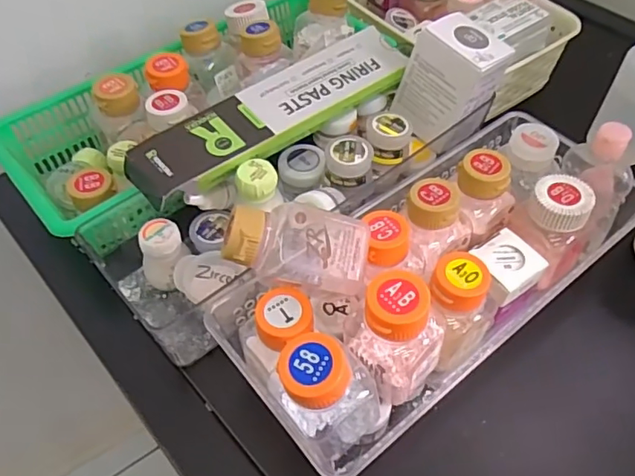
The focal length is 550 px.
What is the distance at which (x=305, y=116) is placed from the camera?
1.183 feet

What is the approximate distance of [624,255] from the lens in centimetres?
38.5

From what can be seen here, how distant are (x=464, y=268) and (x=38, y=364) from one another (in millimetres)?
822

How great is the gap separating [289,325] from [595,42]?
1.628 feet

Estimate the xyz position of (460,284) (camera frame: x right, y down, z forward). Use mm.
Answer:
(74, 24, 284)

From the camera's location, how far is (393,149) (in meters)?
0.382

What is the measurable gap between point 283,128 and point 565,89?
402mm

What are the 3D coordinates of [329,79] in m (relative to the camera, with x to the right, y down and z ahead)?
(0.008, -0.108, 0.374)

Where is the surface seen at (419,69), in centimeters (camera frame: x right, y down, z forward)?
(7.1, -11.7, 38.1)

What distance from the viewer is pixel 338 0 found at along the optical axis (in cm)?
44.1

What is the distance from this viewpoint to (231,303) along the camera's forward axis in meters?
0.303

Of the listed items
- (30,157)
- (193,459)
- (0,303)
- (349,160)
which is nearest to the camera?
(193,459)

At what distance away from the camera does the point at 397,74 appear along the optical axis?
15.41 inches

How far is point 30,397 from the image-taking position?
885 millimetres

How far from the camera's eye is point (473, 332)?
1.007 feet

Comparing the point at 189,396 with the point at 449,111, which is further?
the point at 449,111

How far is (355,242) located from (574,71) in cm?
44.6

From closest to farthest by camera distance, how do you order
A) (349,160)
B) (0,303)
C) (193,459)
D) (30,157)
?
(193,459) → (349,160) → (30,157) → (0,303)

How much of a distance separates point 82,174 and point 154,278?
0.084 m

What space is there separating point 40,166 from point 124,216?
0.331 feet

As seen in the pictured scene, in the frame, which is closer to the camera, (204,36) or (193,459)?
(193,459)

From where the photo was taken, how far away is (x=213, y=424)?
0.312 m

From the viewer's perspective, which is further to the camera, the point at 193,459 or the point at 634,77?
the point at 634,77
